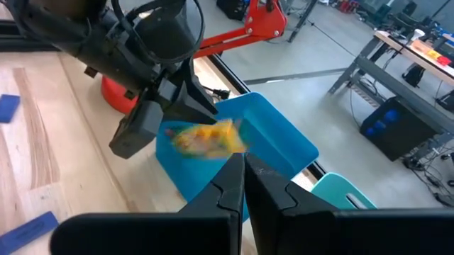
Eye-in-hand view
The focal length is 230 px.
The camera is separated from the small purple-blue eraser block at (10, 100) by 33.5 cm.
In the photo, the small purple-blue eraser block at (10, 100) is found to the left of the gripper.
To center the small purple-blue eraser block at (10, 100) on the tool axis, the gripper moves 32.5 cm left and 2.5 cm down.
